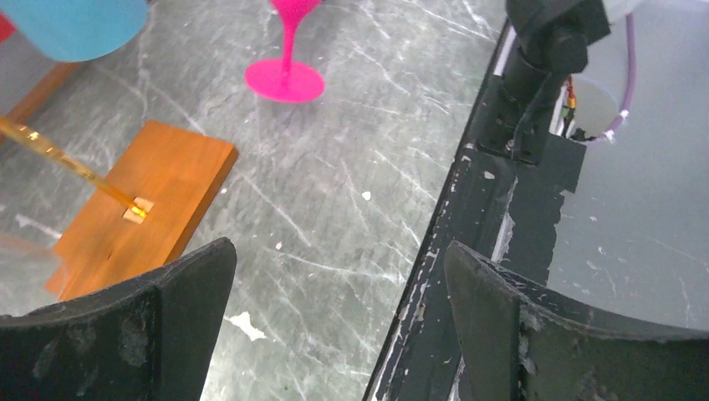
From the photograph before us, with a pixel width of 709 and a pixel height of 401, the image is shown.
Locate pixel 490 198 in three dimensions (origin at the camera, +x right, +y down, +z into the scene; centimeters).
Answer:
(14.4, -0.5, 37.9)

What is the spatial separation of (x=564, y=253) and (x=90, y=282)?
458 millimetres

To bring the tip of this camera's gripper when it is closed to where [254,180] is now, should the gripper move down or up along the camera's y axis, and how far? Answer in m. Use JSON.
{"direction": "up", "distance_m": 0.042}

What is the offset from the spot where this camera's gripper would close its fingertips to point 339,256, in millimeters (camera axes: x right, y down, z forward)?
(-9, 36, 213)

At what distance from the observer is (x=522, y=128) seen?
15.82 inches

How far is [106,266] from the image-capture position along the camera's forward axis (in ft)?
1.15

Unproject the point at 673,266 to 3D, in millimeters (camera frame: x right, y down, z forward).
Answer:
(302, 60, 337)

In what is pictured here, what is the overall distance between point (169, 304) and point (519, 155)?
0.38m

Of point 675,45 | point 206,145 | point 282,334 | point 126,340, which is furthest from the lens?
point 675,45

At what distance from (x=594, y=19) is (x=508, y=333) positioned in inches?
13.14

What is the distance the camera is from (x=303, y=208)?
38.8 cm

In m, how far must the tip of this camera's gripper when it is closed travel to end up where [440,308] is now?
0.22

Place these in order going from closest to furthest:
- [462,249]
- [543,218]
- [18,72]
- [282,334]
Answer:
[462,249]
[282,334]
[543,218]
[18,72]

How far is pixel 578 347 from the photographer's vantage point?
6.0cm

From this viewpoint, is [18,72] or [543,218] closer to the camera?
[543,218]

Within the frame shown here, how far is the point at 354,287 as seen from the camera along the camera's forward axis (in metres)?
0.35

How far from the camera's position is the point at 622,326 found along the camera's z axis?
6.3 centimetres

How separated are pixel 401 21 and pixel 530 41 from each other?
0.23 meters

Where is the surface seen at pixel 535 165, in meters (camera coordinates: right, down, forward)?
(0.197, -0.040, 0.388)

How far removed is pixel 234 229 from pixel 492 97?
33.7 centimetres

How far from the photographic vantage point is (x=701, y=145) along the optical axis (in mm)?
391

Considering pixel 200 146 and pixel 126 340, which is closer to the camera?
pixel 126 340

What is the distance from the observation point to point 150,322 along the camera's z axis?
0.09 meters

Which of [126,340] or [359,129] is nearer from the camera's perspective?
[126,340]

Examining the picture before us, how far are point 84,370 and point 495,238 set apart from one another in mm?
350

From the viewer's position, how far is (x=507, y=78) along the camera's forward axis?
412mm

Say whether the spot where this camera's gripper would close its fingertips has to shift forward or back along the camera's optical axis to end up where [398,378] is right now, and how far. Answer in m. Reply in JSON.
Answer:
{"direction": "forward", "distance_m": 0.161}
